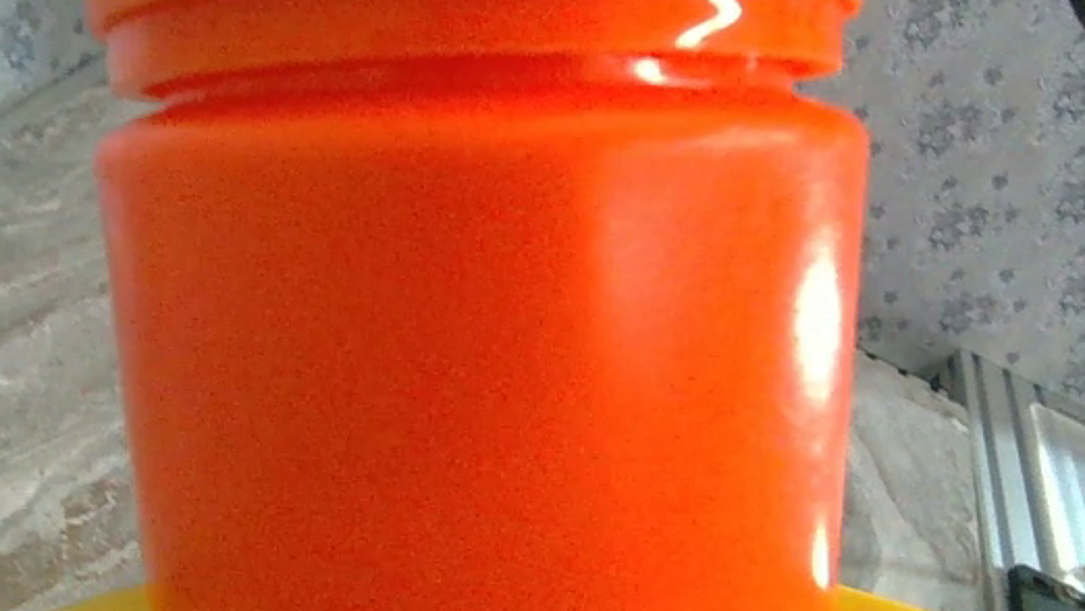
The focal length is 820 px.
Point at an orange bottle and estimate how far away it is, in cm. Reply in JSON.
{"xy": [483, 208], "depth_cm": 4.4}
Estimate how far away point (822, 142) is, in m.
0.050
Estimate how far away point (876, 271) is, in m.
0.689
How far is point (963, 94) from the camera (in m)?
0.581
